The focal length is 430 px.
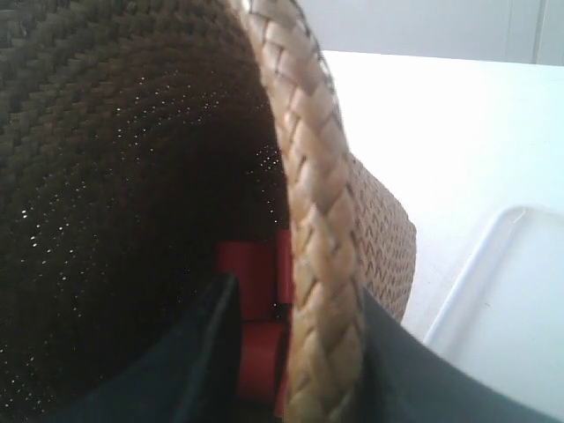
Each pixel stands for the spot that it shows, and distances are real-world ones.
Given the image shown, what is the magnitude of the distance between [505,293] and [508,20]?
1.874ft

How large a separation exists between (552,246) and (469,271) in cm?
7.8

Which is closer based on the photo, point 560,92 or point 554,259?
point 554,259

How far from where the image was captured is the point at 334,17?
3.290 ft

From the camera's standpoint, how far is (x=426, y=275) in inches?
16.45

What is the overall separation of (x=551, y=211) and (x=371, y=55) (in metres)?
0.390

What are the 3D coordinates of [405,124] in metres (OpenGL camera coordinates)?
(0.166, 0.090, -0.576)

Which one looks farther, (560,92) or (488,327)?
(560,92)

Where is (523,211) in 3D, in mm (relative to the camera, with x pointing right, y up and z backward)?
(244, -19, -439)

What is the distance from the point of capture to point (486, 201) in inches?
18.07

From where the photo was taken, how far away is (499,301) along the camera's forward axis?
0.383 meters

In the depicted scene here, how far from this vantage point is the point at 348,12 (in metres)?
0.973

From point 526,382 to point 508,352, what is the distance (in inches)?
0.96

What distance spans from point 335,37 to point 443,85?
0.476 meters

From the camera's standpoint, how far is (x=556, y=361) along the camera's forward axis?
0.339 m

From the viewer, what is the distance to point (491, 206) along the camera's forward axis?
1.484ft

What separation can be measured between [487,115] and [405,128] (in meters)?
0.098

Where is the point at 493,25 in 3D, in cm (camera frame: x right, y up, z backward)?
(37.9, 29.6, -77.9)

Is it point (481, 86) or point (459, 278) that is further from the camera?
point (481, 86)

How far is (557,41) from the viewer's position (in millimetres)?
723

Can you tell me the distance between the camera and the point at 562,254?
0.398 m
